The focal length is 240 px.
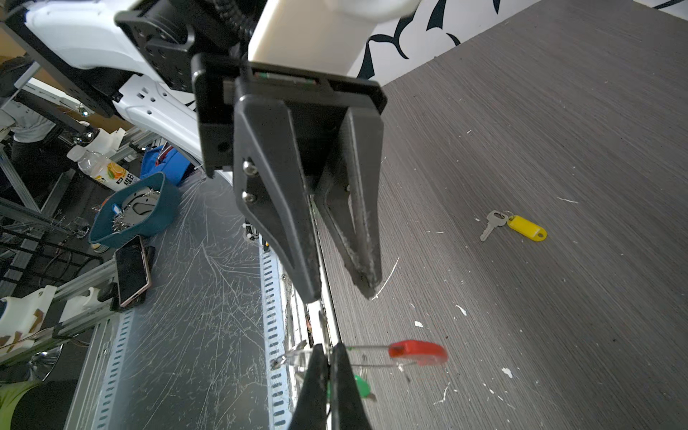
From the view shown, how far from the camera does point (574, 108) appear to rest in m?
0.405

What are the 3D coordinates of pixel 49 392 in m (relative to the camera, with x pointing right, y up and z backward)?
(-0.672, -0.396, -0.578)

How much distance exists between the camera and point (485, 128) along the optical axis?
1.466 feet

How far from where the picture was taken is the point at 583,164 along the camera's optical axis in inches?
14.14

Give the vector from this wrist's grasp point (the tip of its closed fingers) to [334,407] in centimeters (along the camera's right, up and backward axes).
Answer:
(0.3, 0.1, 2.8)

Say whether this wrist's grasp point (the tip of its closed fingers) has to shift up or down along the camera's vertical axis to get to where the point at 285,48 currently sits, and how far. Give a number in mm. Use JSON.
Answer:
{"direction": "up", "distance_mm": 120}

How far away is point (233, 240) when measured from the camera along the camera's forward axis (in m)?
0.543

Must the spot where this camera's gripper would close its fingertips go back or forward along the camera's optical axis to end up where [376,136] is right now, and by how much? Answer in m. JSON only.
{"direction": "forward", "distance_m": 0.026}

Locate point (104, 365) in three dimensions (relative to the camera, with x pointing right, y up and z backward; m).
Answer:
(-0.471, -0.292, -0.508)

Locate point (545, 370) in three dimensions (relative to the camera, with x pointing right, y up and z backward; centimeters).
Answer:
(24.8, -16.2, -27.3)

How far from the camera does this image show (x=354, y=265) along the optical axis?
0.376 ft

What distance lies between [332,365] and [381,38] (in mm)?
709

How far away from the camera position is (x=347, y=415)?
62 millimetres

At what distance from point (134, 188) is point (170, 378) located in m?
0.531

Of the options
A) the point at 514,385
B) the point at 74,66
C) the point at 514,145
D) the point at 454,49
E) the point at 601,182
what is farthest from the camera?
the point at 454,49

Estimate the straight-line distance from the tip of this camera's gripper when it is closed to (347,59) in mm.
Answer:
126

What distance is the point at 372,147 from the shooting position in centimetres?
11.8

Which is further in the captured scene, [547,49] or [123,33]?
[547,49]

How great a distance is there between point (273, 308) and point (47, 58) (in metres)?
0.427

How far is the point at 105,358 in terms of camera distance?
516 mm

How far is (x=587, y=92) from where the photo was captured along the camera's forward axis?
410 millimetres

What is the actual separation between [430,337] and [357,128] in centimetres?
31.4

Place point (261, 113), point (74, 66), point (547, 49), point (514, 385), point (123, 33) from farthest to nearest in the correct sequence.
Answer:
point (547, 49) → point (74, 66) → point (514, 385) → point (123, 33) → point (261, 113)

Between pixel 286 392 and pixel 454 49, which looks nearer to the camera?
pixel 286 392

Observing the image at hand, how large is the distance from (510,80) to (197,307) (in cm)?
75.8

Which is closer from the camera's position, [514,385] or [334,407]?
[334,407]

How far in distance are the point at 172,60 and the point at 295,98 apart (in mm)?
159
